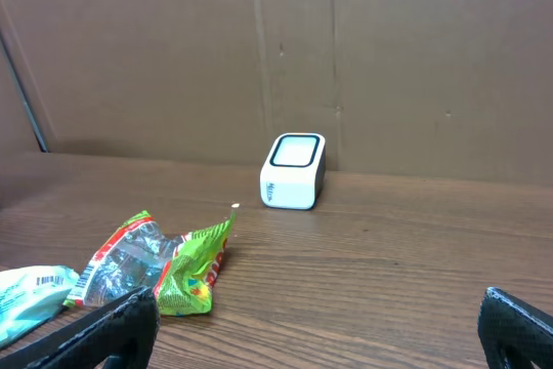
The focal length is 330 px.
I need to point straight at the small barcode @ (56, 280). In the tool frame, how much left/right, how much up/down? left by 27.5 cm / down by 16.6 cm
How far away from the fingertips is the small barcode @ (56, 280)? around 37.7 cm
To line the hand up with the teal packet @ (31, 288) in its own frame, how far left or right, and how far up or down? left by 29.0 cm / down by 16.4 cm
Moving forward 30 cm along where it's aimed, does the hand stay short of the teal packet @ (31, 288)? nope
